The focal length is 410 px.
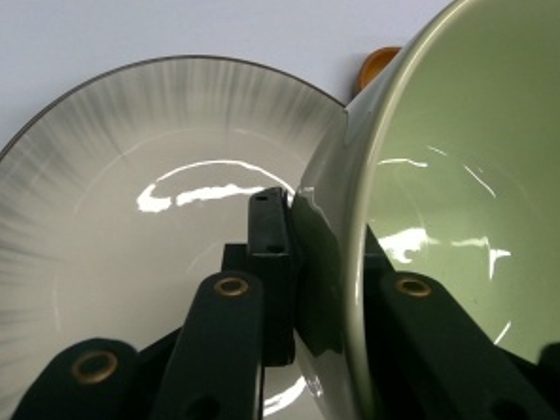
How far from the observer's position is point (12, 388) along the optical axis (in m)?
0.12

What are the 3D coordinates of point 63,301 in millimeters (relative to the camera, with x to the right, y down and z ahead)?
(-77, 33, 142)

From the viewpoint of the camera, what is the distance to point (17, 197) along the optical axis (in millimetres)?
131

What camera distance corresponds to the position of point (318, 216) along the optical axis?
0.09 meters

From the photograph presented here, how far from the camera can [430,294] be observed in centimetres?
7.3

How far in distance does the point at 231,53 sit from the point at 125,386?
0.589ft

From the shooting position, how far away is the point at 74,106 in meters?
0.14

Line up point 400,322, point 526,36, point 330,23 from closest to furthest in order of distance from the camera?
1. point 400,322
2. point 526,36
3. point 330,23

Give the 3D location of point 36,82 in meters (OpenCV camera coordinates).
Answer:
(-0.100, -0.053, 0.162)

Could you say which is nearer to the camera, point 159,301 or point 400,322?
point 400,322

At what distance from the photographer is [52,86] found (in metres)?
0.16

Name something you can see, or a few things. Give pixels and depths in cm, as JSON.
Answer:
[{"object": "green bowl", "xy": [509, 193], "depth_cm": 17.0}, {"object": "white bowl", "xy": [112, 222], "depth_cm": 15.5}]

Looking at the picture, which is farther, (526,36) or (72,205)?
(72,205)

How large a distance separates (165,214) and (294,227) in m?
0.08

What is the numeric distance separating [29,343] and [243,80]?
0.13 metres

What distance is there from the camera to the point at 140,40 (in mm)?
185

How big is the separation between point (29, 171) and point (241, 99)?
8.9 centimetres

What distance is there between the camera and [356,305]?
0.07 metres
